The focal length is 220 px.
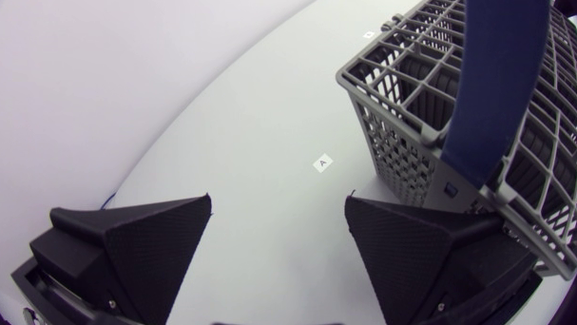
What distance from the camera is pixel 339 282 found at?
0.516ft

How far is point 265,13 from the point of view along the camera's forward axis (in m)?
0.437

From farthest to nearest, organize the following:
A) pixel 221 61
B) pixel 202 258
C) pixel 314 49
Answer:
pixel 221 61 > pixel 314 49 > pixel 202 258

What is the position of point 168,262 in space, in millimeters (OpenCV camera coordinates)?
(-42, 37, 63)

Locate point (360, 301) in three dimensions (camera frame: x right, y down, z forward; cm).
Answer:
(5.9, 11.3, 14.1)

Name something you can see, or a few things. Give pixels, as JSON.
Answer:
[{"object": "basket", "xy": [438, 95]}]

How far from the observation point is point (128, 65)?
13.34 inches

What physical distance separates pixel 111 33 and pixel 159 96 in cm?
19.8

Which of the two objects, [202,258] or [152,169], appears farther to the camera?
[152,169]

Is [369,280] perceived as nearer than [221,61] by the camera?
Yes

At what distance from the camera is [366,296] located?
0.141 metres

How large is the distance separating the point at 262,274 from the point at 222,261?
55mm

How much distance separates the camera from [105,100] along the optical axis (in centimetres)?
34.5

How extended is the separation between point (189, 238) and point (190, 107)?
0.440 m

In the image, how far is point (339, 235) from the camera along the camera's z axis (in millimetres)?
179

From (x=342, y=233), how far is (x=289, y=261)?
0.056 meters

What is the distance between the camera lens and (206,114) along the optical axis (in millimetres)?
392

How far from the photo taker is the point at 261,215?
0.740 ft
